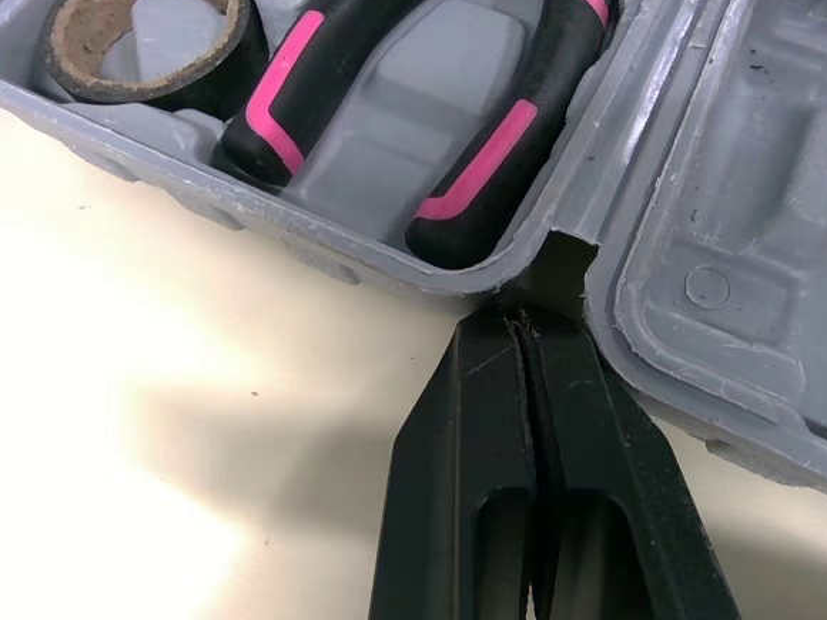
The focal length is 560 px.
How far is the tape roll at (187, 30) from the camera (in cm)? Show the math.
True span ≈ 4.0 cm
Edge pixels: (49, 14), (266, 40)
Span in the image = √((266 - 49)² + (40 - 14)²) = 219 px
Depth = focal length · true span / span in the image = 560 · 4.0 / 219 = 10.2 cm
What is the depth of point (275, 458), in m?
0.092
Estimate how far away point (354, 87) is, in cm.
10.7
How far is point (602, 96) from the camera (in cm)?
8.8
